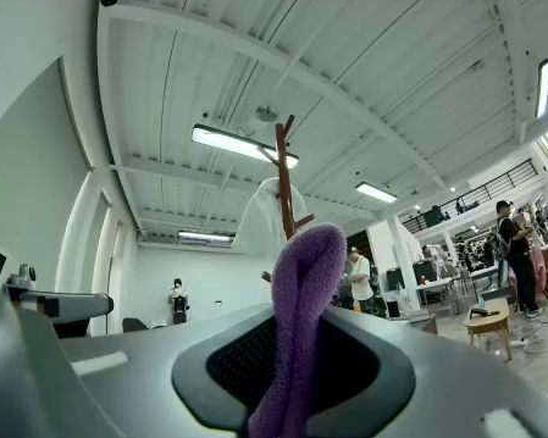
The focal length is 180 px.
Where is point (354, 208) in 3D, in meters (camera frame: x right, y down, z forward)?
(1.843, -0.253, 3.963)

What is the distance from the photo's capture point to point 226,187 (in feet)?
8.883

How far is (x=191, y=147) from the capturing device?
7.085 feet

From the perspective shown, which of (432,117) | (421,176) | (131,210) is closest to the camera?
(432,117)

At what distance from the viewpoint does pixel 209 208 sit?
3.611 m

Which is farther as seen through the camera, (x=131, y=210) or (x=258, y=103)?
(x=131, y=210)

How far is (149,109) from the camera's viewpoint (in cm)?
159.1

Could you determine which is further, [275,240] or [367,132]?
[367,132]

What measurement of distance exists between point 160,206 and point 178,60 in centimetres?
285.6

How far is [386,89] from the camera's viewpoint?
4.694 feet

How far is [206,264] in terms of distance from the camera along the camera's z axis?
4.644 m

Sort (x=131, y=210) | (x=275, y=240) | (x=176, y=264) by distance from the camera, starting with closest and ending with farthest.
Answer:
(x=275, y=240), (x=131, y=210), (x=176, y=264)

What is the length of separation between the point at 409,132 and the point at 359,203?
2.035m

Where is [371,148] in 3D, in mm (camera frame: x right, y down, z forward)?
(1339, -996, 2240)

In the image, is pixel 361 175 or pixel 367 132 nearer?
pixel 367 132

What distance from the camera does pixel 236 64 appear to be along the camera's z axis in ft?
4.244

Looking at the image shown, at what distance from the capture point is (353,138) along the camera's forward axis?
2.091 m

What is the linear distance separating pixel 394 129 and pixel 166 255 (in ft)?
17.004

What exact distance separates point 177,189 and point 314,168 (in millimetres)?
2266

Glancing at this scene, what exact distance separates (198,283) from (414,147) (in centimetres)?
523.2

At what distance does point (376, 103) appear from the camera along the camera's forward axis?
1596 mm

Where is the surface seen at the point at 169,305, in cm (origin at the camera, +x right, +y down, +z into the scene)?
(-243.4, 196.0, 379.8)

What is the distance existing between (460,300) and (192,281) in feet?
19.848
